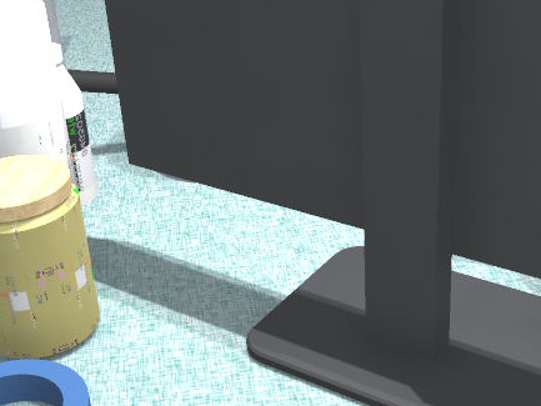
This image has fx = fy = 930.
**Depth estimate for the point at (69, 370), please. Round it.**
65 centimetres.

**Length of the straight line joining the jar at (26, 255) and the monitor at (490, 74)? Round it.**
34 centimetres.

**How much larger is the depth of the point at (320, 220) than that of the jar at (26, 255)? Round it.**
21 centimetres.

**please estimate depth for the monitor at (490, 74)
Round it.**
56 centimetres.

